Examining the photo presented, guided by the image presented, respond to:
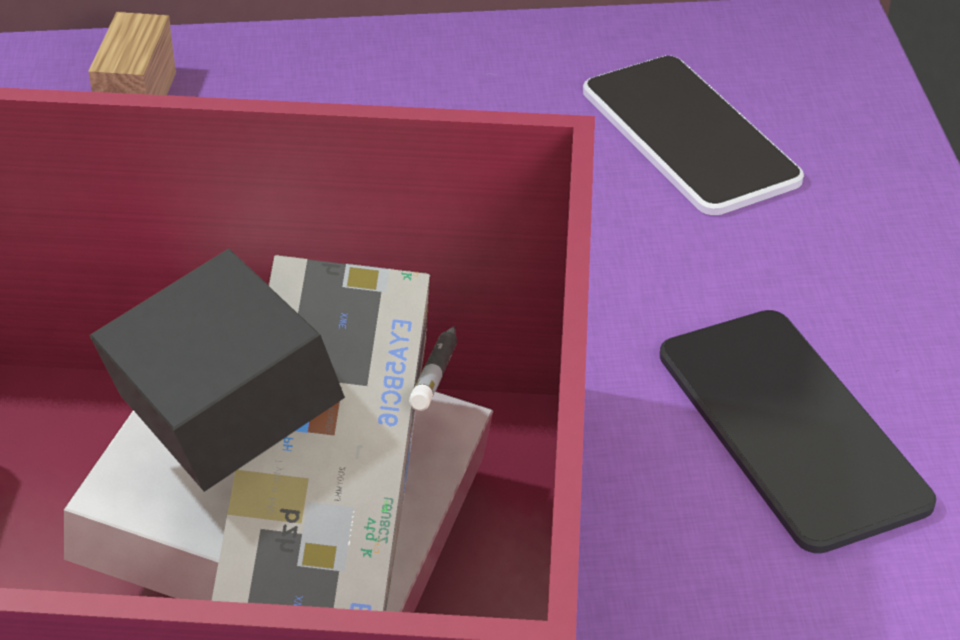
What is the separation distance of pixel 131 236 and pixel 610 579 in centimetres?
28.1

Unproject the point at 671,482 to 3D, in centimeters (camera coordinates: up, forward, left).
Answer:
(-7.9, 88.0, -9.3)

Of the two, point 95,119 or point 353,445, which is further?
point 95,119

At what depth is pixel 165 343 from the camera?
73.6 cm

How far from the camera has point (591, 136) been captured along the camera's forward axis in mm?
804

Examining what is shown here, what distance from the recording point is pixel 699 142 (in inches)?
42.36

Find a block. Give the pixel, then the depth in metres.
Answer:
(135,56), 1.078 metres

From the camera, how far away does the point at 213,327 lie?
737 millimetres

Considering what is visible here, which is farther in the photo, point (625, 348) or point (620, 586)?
point (625, 348)

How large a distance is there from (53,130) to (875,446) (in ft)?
1.384

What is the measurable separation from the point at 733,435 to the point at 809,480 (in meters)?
0.045

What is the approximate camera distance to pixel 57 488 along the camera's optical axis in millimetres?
869

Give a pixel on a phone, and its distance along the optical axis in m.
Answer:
[797, 431], 0.896 m

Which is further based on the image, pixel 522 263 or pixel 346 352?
pixel 522 263

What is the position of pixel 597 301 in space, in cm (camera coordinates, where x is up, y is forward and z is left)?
(1.0, 98.0, -6.4)

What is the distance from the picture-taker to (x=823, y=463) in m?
0.879

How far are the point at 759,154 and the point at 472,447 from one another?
33.1 centimetres

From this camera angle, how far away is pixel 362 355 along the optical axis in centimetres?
75.7

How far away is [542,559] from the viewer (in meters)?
0.839
